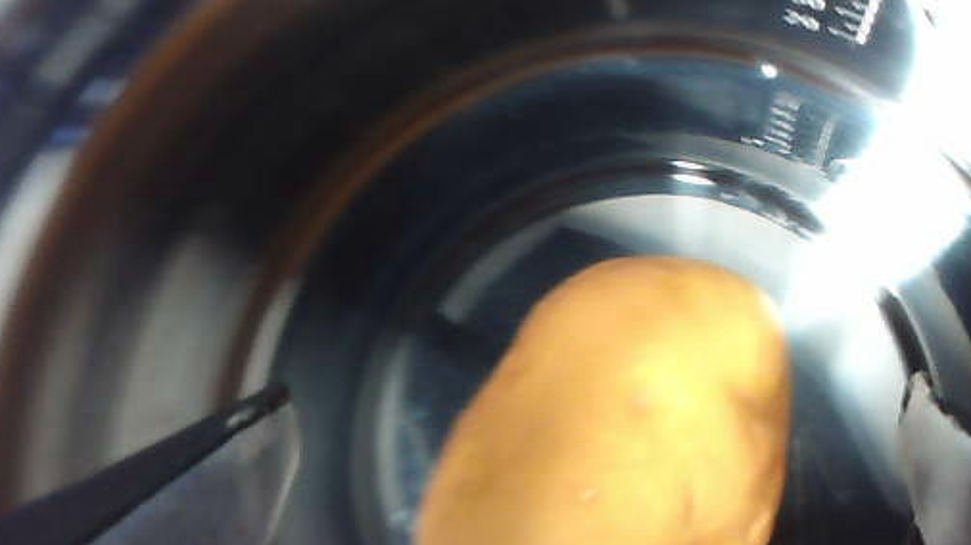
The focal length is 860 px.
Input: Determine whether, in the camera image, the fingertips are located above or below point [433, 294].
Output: Below
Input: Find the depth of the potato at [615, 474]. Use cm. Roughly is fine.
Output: 14 centimetres
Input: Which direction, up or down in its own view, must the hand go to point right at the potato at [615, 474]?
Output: Down
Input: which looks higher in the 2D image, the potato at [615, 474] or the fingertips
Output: The fingertips
